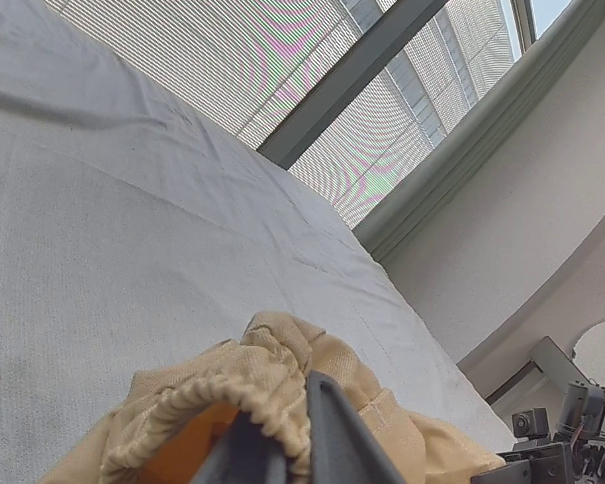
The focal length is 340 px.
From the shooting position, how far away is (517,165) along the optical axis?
1897 mm

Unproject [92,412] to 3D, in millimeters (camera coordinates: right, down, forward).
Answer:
(-128, 109, 182)

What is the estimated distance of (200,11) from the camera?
37.42 inches

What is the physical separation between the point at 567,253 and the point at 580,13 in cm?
152.1

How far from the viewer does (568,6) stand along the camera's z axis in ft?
4.927

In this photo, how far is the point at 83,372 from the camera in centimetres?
19.7

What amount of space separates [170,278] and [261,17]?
111.3 cm

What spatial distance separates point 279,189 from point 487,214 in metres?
1.497

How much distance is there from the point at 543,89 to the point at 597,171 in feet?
2.095

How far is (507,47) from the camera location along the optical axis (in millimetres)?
1685

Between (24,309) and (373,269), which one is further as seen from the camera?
(373,269)

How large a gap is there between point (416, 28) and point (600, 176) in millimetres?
1421

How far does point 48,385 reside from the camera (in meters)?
0.170

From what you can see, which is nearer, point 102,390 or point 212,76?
point 102,390

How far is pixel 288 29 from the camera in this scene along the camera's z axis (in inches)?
45.22

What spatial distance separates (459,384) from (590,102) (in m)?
2.057

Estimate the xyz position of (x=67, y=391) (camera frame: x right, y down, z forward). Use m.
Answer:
(-0.143, 0.096, 0.178)

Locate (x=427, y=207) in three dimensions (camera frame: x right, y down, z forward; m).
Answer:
(0.751, -0.196, 1.984)

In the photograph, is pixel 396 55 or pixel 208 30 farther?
pixel 396 55

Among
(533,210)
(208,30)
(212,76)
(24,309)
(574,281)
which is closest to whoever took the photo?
(24,309)

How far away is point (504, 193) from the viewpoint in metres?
1.905

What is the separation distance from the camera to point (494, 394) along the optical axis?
212.5cm

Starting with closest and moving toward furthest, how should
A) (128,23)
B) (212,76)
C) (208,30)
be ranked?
(128,23), (208,30), (212,76)
